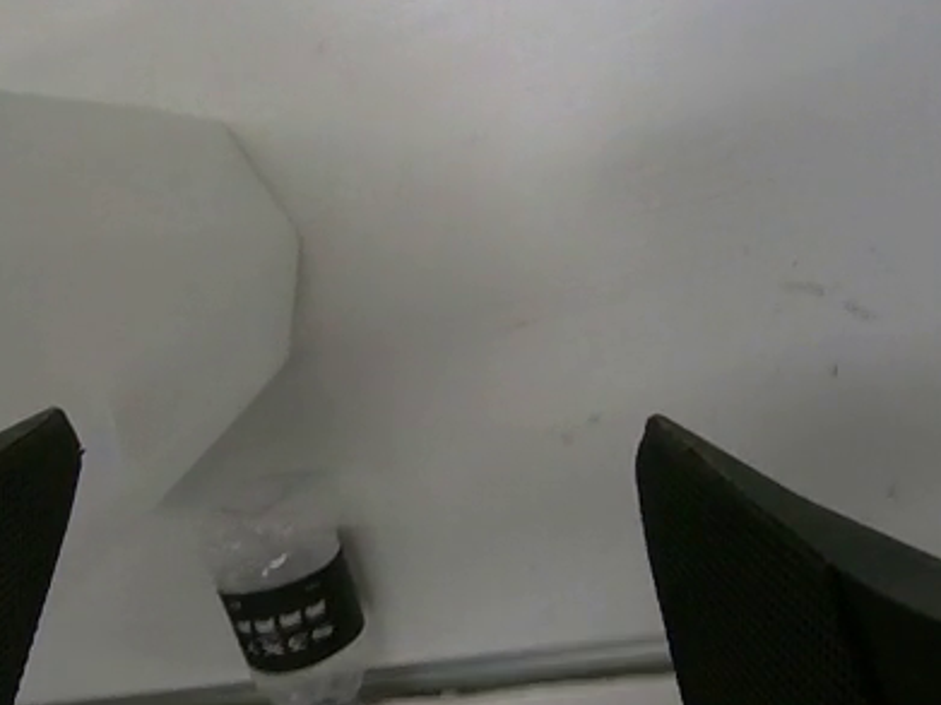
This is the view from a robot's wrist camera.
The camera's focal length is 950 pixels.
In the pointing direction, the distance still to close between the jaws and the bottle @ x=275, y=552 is 4.3 inches.
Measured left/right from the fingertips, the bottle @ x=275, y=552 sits 1.9 inches left.
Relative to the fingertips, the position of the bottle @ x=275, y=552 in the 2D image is lower.
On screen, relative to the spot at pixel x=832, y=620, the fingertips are higher.
